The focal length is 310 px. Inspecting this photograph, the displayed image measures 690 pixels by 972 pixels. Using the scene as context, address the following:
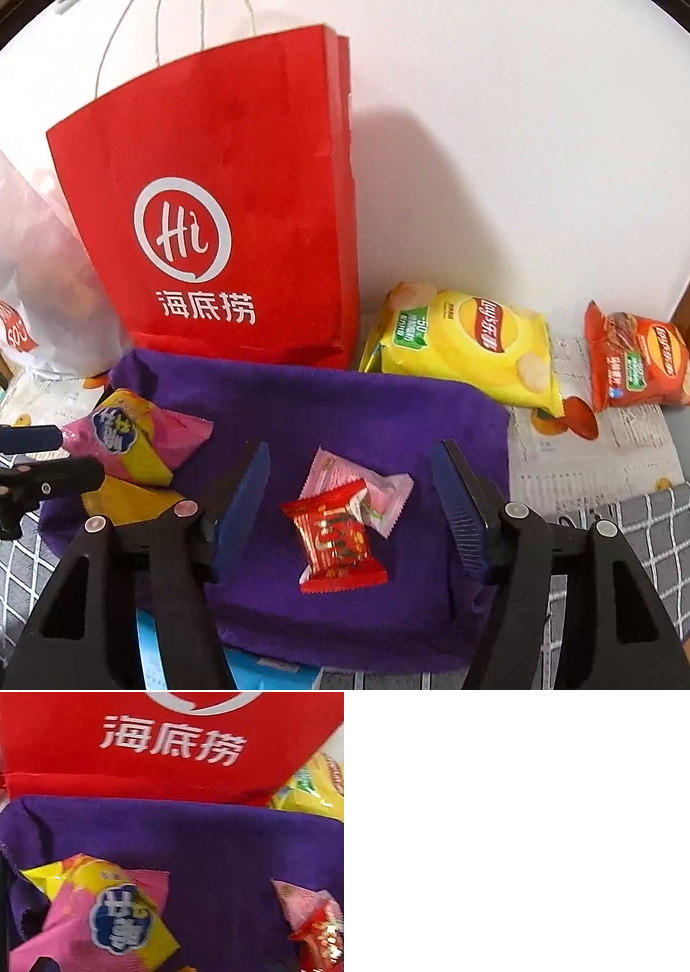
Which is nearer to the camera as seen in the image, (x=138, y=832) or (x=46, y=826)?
(x=46, y=826)

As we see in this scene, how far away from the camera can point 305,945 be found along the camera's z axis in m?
0.214

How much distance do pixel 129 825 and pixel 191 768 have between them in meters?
0.063

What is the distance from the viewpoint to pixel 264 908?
24.9 centimetres

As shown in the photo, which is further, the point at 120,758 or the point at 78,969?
the point at 120,758

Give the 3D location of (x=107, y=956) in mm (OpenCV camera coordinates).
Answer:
(-31, 59, 139)

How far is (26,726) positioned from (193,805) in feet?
0.452

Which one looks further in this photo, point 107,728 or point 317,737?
point 317,737

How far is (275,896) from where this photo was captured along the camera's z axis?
26.0cm

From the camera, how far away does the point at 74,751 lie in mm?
194

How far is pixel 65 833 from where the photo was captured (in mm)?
223

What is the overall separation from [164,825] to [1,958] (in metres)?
0.155

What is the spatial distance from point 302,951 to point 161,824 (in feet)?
0.494

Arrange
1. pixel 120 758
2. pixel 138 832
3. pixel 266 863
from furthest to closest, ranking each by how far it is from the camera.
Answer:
pixel 266 863 > pixel 138 832 > pixel 120 758

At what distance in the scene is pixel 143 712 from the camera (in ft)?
0.585

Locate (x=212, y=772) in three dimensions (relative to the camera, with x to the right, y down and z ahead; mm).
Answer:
(30, -45, 229)

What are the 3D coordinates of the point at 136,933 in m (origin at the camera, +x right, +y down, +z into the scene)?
(-0.018, 0.050, 0.150)

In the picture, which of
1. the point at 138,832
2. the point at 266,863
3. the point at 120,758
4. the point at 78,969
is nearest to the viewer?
the point at 78,969

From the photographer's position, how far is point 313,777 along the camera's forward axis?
316 mm

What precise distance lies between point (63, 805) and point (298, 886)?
0.200 m

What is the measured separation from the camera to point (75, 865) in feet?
0.522

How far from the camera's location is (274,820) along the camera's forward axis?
27.7 cm

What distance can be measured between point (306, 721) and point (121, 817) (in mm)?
151
